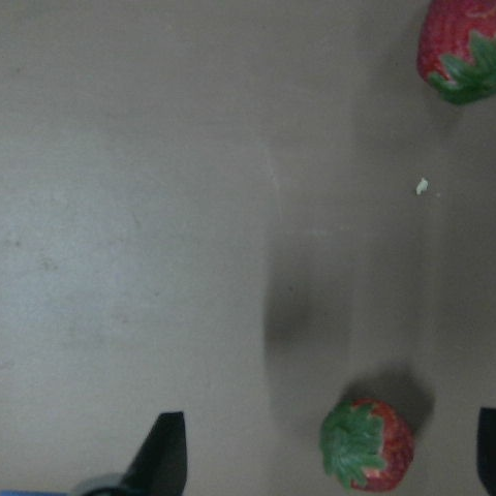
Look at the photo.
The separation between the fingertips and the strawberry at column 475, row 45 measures 12.4 cm.
